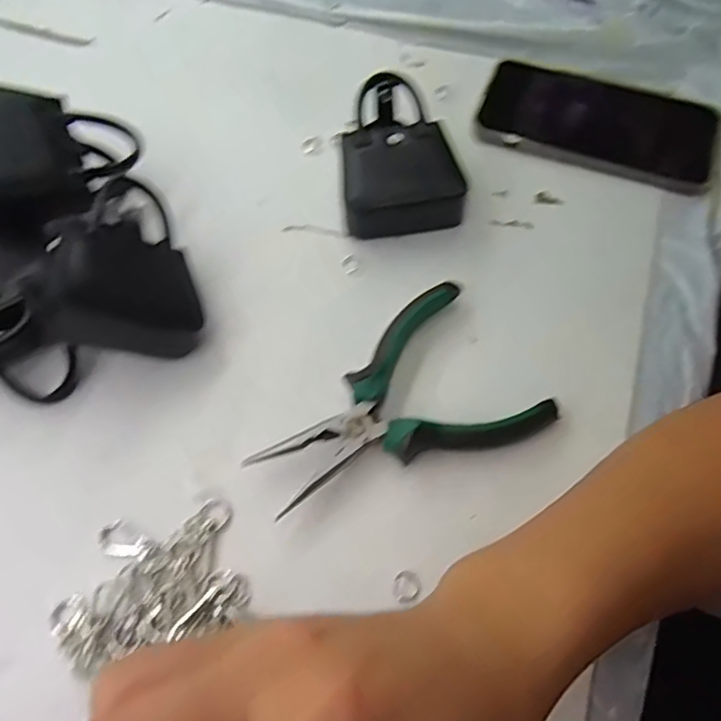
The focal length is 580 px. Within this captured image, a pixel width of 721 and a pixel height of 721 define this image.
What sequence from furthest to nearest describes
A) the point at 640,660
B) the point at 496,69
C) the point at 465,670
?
1. the point at 496,69
2. the point at 640,660
3. the point at 465,670

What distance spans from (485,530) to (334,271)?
17.4 centimetres

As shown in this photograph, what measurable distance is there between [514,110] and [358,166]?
13.6 centimetres

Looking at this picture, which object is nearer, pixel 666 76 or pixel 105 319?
pixel 105 319

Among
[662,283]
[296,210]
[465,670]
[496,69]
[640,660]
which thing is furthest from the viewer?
[496,69]

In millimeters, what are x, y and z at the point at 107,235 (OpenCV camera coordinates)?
(-138, -68, 318)

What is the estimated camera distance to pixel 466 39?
45.9 cm

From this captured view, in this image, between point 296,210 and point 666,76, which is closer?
point 296,210

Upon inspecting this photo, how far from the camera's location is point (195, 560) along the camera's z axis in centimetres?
28.0

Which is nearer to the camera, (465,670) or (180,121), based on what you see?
(465,670)

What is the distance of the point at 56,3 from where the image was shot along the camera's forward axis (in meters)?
0.495

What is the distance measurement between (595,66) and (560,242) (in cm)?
18.1

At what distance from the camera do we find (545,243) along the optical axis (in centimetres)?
36.7

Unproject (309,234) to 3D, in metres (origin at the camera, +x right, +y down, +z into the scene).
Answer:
(-0.033, -0.081, 0.375)

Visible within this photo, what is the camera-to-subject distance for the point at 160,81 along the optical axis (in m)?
0.448

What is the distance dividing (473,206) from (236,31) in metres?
0.256

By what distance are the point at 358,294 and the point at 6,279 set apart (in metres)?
0.194

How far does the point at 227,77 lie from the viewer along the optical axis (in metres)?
0.450

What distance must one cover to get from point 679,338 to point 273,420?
0.236 metres

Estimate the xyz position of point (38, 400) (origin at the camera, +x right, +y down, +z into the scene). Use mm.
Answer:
(-179, 22, 324)

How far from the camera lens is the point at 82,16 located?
19.16 inches

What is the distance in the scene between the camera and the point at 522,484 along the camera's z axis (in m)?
0.297

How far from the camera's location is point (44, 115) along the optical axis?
344mm
